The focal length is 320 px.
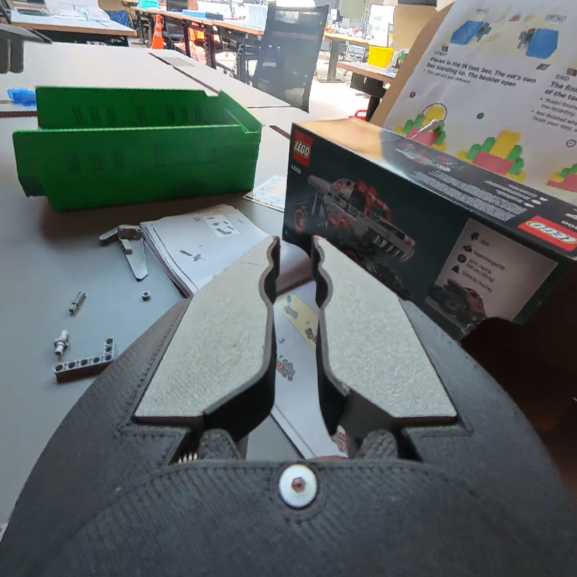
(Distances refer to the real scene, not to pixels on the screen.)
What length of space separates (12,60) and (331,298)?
67.0 cm

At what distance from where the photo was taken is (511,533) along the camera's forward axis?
47 millimetres

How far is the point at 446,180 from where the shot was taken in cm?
23.4

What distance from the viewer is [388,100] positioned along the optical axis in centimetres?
38.3

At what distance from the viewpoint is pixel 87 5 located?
2.867 meters

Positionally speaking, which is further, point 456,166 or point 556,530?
point 456,166

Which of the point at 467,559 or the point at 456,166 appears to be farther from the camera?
the point at 456,166

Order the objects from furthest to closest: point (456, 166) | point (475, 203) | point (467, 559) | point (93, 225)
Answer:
1. point (93, 225)
2. point (456, 166)
3. point (475, 203)
4. point (467, 559)

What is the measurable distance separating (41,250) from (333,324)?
0.386 metres

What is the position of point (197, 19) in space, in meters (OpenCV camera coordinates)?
(-1.053, -3.168, 3.506)

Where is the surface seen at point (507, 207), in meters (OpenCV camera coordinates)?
(0.151, -0.057, 0.208)

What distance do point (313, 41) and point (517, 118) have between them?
1449mm

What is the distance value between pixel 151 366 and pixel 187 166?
40.7cm

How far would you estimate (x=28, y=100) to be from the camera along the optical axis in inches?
26.65

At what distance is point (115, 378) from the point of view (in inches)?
2.91

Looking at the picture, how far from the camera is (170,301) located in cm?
31.0

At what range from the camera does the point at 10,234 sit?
366mm

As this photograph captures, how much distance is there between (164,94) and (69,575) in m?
0.627

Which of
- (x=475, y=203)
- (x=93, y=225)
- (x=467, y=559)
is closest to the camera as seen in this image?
(x=467, y=559)

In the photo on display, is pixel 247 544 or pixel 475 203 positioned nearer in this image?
pixel 247 544

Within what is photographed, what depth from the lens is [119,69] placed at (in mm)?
1092

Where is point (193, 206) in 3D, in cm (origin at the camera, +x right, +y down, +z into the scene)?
(-13.3, -12.1, 44.5)

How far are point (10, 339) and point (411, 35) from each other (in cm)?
231.8
